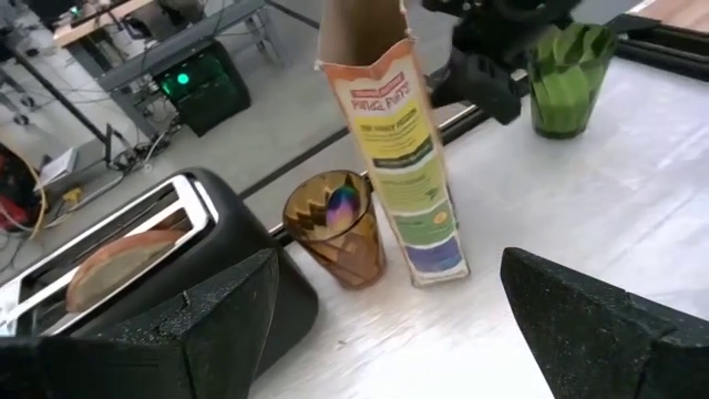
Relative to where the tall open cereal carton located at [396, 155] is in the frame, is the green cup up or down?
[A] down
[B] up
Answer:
[B]
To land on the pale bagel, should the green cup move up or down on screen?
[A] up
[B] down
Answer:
[B]
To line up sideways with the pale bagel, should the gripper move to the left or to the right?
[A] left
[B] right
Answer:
[A]
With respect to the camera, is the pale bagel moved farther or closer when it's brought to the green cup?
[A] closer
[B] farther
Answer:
[B]
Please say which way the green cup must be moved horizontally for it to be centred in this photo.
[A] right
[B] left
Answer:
[B]
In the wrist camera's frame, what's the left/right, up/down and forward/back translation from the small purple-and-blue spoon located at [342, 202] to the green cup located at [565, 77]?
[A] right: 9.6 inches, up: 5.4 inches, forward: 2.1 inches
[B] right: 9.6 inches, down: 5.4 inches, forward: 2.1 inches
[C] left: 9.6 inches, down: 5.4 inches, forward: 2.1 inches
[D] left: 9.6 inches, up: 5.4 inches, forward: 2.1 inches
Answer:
[A]
